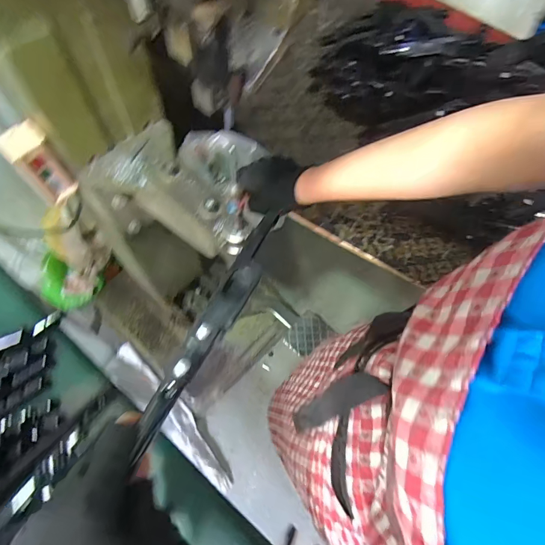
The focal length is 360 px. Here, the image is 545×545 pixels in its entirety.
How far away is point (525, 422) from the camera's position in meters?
0.137

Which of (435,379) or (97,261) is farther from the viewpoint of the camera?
(97,261)

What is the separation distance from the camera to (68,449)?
360mm

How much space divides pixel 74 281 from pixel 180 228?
81.8cm

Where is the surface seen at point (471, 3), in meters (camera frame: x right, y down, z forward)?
(0.578, -0.782, 1.053)

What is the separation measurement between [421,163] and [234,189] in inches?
7.46

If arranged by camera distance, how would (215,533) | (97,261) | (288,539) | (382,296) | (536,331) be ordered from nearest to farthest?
(536,331) → (215,533) → (288,539) → (97,261) → (382,296)

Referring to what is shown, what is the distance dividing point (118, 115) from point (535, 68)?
731 millimetres

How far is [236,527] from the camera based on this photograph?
39.8cm

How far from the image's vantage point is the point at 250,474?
110.2cm

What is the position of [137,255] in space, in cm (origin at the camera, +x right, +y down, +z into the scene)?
(-29.5, -3.7, 79.1)

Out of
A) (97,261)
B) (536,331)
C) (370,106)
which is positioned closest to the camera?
(536,331)

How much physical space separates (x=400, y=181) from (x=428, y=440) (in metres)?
0.296

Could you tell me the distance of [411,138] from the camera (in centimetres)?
36.9

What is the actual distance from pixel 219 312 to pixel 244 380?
95.5cm

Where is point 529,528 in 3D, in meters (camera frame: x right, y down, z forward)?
(0.086, 0.086, 0.121)

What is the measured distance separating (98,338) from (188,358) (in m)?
1.009

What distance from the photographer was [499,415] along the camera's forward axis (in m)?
0.144

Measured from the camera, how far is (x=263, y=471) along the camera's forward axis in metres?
1.114

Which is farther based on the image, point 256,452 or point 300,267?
point 300,267

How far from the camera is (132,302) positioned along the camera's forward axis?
117.0 cm

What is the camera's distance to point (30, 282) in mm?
1298
